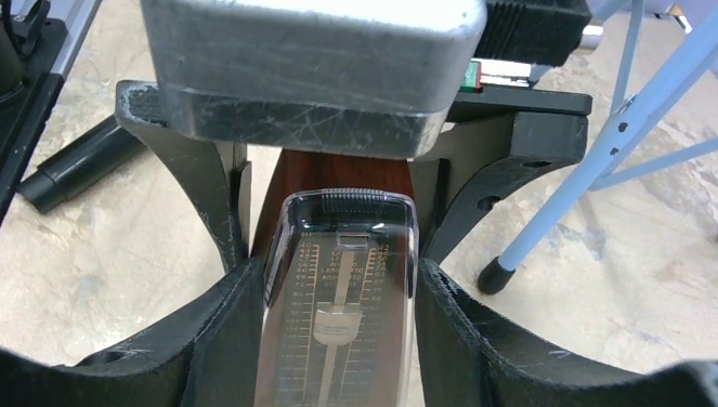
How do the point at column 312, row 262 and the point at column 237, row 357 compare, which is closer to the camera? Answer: the point at column 237, row 357
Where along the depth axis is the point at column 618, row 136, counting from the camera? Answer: 27 cm
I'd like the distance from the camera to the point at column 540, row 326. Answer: 34 cm
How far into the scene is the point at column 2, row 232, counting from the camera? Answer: 32 cm
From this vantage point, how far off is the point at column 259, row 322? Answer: 12 cm
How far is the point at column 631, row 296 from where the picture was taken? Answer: 37 cm
